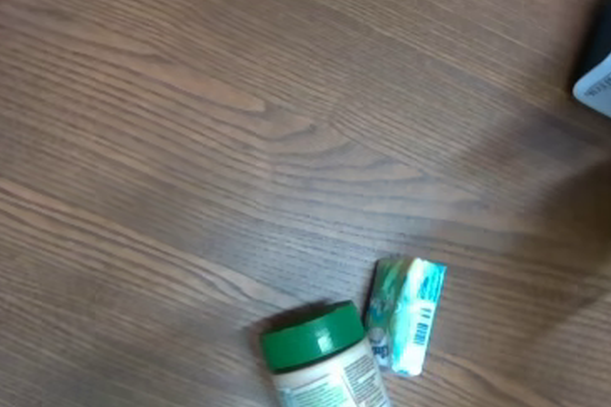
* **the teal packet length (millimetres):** 71
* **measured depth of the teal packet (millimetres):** 355
